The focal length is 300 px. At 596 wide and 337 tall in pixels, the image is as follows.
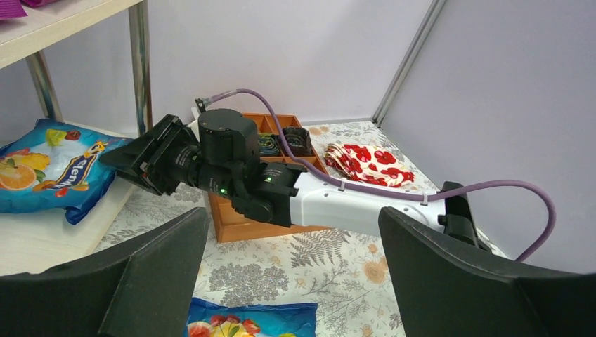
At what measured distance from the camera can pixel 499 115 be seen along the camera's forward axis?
75.8cm

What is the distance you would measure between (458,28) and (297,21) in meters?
0.45

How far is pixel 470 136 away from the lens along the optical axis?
0.83 meters

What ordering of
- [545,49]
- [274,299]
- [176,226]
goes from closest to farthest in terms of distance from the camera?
1. [176,226]
2. [274,299]
3. [545,49]

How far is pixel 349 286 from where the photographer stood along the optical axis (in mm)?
543

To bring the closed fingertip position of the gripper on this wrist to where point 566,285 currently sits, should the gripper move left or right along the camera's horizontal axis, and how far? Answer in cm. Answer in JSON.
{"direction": "right", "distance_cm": 4.3}

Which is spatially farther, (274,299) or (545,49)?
(545,49)

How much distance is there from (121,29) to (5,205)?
34.1cm

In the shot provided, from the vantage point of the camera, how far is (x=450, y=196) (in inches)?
13.67

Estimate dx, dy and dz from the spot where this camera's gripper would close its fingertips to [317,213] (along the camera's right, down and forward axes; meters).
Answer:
(0.024, 0.031, 0.217)

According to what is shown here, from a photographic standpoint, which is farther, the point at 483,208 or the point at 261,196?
the point at 483,208

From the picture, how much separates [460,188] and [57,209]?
541mm

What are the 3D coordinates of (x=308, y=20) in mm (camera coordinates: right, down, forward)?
(22, -356, 707)

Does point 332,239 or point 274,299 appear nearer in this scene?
point 274,299

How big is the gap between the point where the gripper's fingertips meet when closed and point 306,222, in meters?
0.23

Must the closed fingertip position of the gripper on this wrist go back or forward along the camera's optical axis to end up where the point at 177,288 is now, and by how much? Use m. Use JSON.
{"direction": "back", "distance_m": 0.039}

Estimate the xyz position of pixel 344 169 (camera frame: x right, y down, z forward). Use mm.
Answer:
(112, -6, 759)

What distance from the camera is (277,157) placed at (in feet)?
2.23

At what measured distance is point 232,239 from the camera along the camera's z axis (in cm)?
53.8

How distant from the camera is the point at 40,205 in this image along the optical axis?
0.39 m

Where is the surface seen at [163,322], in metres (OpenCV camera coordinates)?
(-0.045, 0.050, 0.099)

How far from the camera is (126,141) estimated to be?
51.3cm

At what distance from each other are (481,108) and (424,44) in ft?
0.87

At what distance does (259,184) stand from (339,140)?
553mm

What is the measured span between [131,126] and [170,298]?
0.67m

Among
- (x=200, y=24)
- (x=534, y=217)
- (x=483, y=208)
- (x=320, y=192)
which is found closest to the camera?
(x=320, y=192)

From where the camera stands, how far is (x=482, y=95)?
784 millimetres
